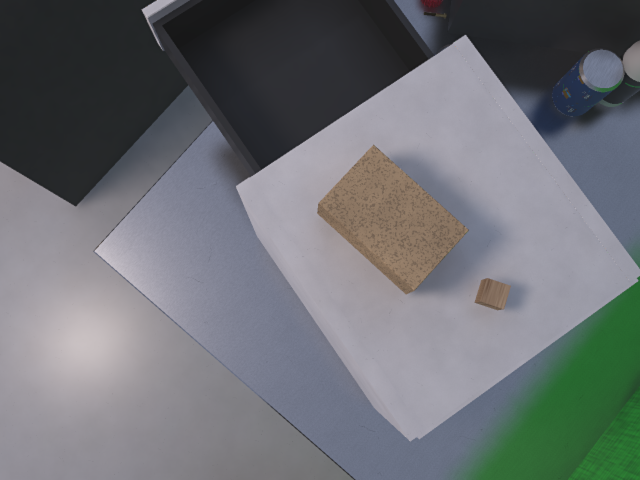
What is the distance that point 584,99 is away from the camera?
42.16 inches

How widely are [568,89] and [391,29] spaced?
364 mm

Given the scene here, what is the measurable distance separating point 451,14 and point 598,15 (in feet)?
0.733

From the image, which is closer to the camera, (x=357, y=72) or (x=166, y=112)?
(x=357, y=72)

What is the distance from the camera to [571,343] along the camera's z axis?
1098mm

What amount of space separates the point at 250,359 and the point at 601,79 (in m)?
0.655

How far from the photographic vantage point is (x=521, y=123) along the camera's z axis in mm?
770

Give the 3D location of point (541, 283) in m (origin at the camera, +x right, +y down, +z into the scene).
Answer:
(0.230, 0.045, 0.747)

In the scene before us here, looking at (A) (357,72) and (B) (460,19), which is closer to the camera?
(A) (357,72)

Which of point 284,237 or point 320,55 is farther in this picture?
point 320,55

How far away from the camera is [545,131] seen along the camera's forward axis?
1.144m

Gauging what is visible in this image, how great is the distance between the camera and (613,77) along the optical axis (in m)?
1.031

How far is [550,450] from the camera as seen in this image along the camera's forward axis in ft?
3.528

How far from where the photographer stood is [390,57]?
35.21 inches

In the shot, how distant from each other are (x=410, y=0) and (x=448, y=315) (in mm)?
635

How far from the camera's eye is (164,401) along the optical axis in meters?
1.745

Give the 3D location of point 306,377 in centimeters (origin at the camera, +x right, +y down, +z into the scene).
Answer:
(-2.0, 20.7, 108.1)
